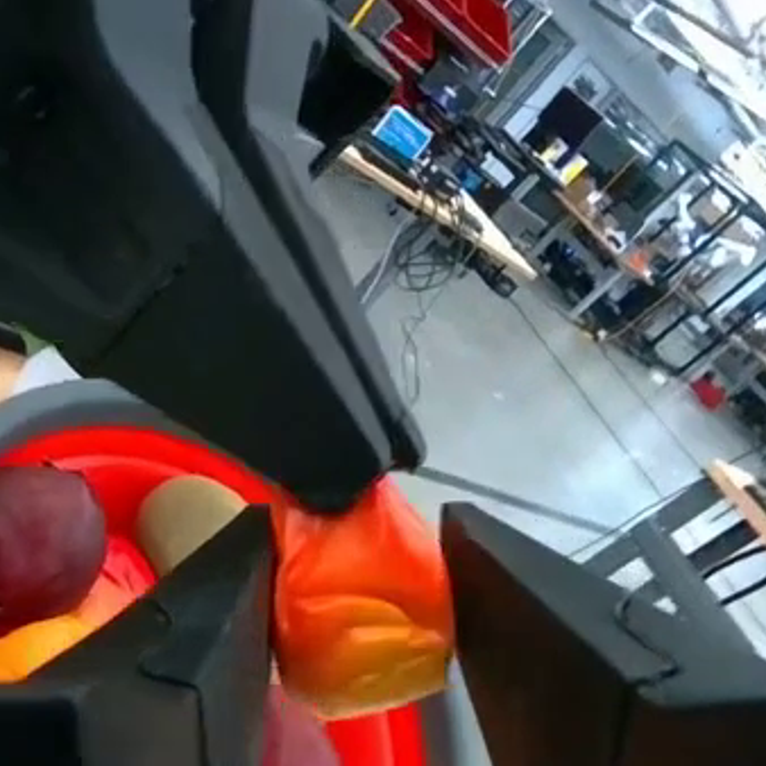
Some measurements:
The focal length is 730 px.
the fruit at (26, 535) depth (from camera) ... 20.0 centimeters
the fruit at (26, 535) up/down from approach axis (gripper frame) ... 4.7 centimeters down
the fruit at (26, 535) side relative to gripper (left/right) ... left
